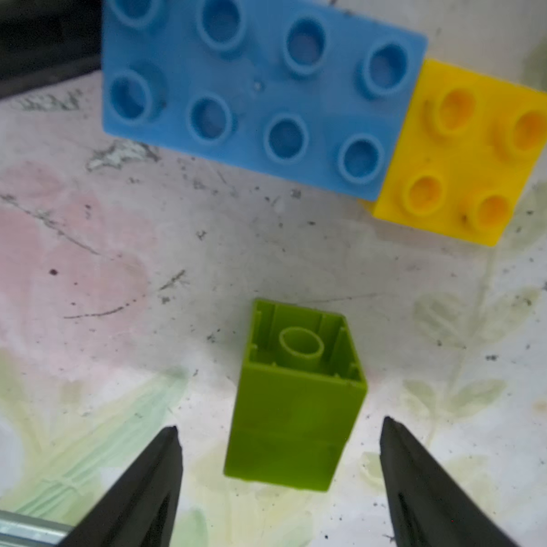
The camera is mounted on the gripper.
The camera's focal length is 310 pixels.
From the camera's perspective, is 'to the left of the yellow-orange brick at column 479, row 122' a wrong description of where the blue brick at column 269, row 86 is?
No
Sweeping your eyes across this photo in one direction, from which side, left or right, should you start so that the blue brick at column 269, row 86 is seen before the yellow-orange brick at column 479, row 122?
Left
